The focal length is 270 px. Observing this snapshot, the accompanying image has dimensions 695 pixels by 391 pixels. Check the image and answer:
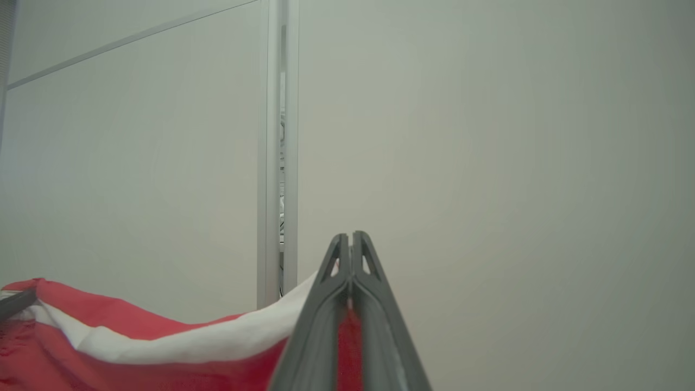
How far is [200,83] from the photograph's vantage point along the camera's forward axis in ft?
1.724

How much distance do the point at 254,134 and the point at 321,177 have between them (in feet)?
0.513

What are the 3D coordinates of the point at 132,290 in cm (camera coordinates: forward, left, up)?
(55.0, 44.7, -20.1)

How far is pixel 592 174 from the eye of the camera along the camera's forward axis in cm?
32.2

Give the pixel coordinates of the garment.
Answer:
(163, 347)

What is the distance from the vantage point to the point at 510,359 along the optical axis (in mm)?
339

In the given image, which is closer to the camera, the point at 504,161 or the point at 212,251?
the point at 504,161

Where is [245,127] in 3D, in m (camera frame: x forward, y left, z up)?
(0.491, 0.182, 0.123)

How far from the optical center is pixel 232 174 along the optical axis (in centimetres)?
49.5

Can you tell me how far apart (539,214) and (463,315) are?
0.169m

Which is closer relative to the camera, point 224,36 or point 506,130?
point 506,130

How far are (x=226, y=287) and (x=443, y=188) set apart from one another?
0.412 metres

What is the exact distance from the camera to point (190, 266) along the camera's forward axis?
0.510 meters

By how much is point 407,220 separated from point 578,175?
22.3 centimetres

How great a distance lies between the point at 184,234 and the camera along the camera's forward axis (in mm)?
519

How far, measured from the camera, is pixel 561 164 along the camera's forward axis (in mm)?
332

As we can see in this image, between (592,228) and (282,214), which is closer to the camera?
(592,228)

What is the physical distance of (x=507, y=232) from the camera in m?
0.354
